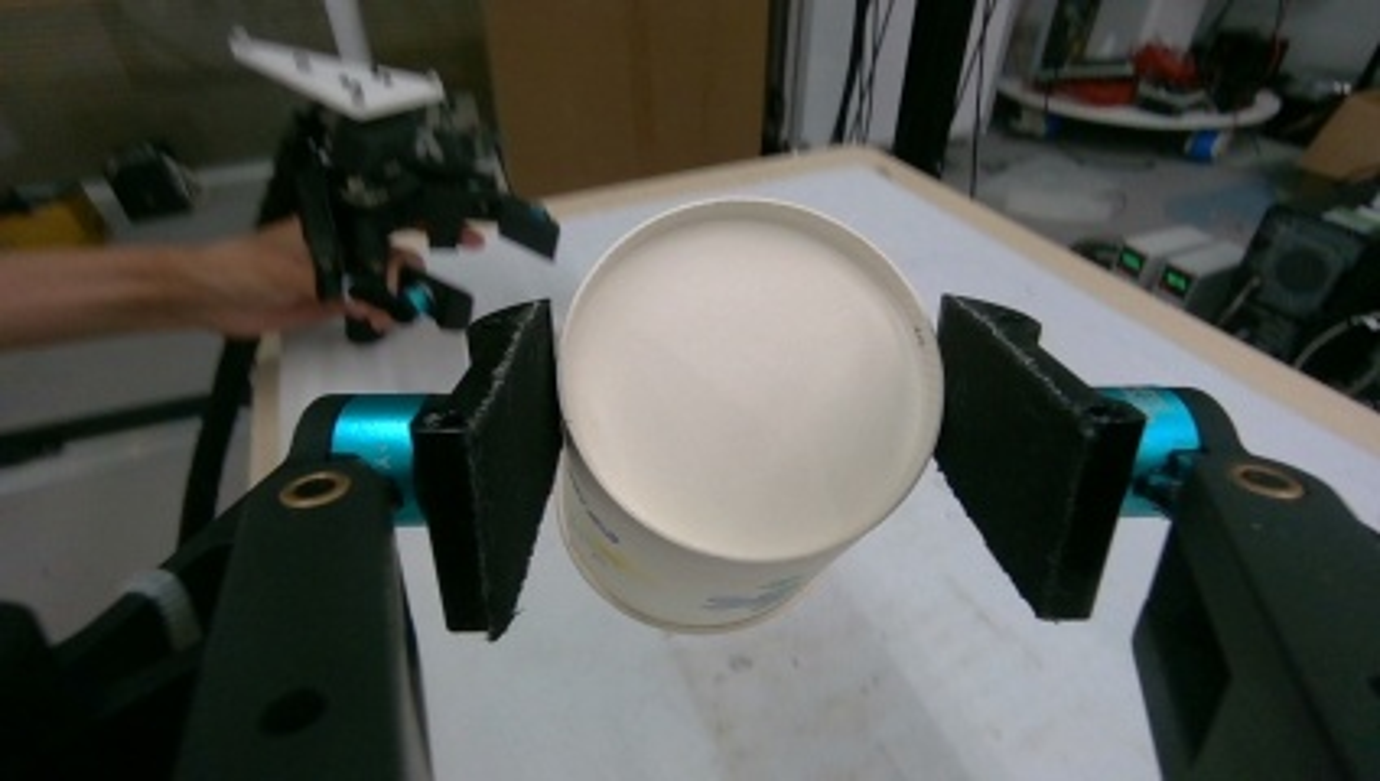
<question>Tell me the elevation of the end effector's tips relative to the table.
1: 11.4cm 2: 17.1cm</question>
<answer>2</answer>
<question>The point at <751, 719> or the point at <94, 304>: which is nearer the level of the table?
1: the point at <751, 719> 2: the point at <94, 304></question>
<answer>1</answer>
